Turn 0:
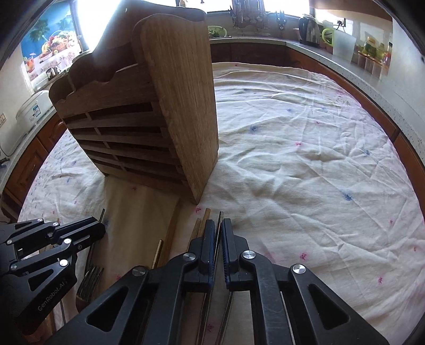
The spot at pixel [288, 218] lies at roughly 12 centimeters from the camera.
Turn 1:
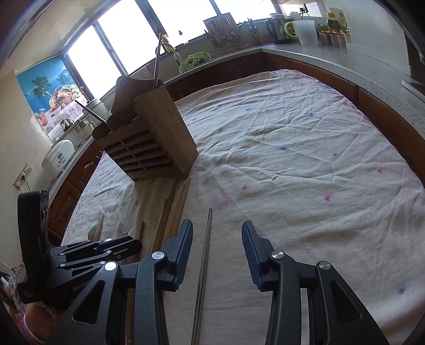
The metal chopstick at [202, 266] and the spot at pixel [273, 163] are 15 centimeters apart.
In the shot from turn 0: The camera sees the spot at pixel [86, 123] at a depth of 10 centimeters.
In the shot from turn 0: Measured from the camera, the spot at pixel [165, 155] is 10 centimeters away.
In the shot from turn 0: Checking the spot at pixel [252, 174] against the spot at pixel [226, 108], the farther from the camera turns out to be the spot at pixel [226, 108].
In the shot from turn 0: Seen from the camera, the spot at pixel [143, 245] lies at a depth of 12 centimeters.
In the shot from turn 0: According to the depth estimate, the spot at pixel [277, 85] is 27 centimeters from the camera.
